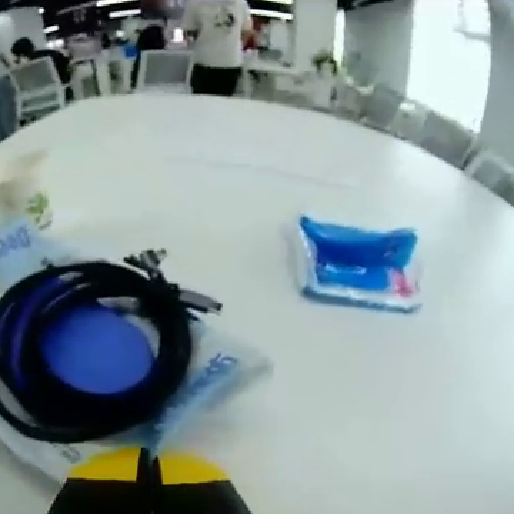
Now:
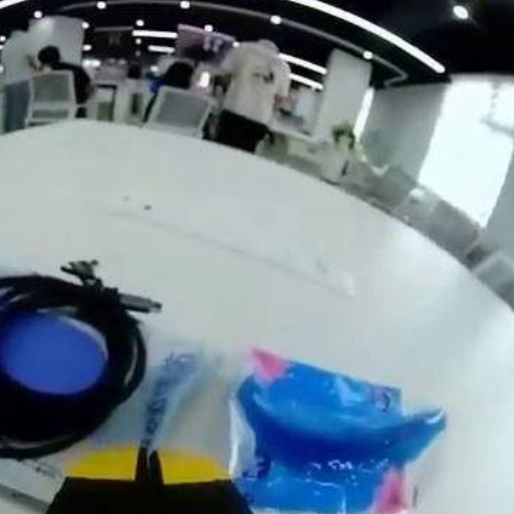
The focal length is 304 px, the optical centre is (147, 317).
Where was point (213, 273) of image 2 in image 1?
[259, 186]
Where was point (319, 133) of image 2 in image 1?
[299, 64]
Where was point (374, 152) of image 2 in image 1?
[358, 72]
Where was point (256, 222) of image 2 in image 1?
[273, 152]
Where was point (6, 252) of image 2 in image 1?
[121, 195]
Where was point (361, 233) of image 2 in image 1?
[353, 149]
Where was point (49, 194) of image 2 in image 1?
[121, 158]
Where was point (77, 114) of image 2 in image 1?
[66, 95]
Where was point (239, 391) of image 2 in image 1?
[300, 223]
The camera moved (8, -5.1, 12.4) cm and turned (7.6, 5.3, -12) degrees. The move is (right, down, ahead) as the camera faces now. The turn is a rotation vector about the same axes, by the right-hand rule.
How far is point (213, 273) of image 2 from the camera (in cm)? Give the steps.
Match in image 1: (259, 186)
Lens distortion: too large to triangulate
Depth by eye ≈ 23.9 cm
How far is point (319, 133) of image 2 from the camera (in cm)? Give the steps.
Match in image 1: (299, 64)
Lens distortion: too large to triangulate
Depth by eye ≈ 377.1 cm
